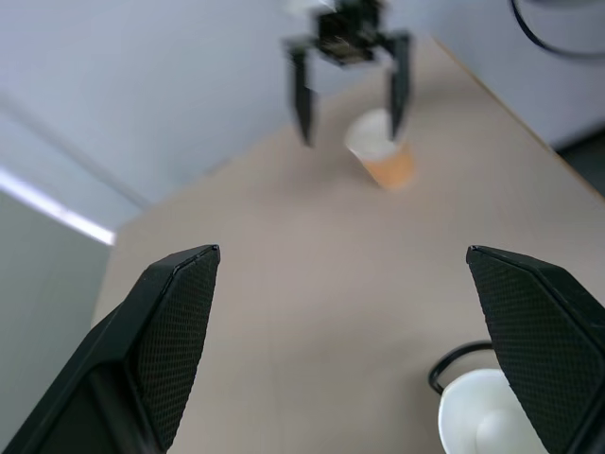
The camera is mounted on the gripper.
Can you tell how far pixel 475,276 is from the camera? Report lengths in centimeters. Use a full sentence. The distance from the camera to pixel 475,276 is 10.3 cm.
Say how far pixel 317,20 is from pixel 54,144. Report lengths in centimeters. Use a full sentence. A string stretched from pixel 317,20 to pixel 54,144 would measure 82.4 cm.
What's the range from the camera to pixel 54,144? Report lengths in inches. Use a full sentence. Pixel 54,144 appears at a camera distance of 33.8 in.
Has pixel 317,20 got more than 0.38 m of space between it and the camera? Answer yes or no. No
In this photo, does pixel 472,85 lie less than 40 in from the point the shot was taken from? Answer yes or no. Yes
